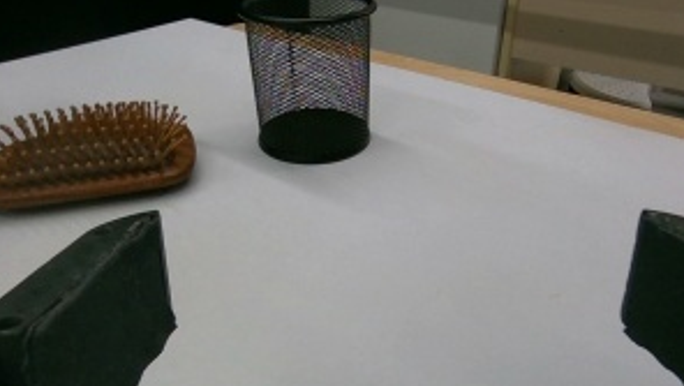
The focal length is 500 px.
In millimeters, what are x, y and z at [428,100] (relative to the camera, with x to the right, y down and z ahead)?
(76, -81, 438)

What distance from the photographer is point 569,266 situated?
0.25 meters

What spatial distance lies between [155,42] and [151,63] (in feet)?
0.27

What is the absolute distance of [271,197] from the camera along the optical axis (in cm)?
30.9

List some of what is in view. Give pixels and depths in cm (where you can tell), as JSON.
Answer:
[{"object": "mesh cup", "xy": [308, 70]}, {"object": "hairbrush", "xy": [77, 158], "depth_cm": 30.5}]

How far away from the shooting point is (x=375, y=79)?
1.591 feet

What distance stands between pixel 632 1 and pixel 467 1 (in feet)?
1.42

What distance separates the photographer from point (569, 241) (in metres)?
0.27

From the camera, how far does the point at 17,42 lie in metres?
1.30

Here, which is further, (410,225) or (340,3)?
(340,3)

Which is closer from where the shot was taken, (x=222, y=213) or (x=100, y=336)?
(x=100, y=336)

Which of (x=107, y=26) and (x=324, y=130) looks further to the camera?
(x=107, y=26)

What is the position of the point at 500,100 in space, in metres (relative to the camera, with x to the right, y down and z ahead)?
(0.138, -0.081, 0.436)

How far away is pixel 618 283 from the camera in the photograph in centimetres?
23.7

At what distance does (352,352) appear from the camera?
8.11 inches

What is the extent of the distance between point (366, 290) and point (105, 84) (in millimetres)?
376

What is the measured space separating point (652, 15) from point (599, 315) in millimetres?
1303

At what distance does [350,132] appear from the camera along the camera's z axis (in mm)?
340
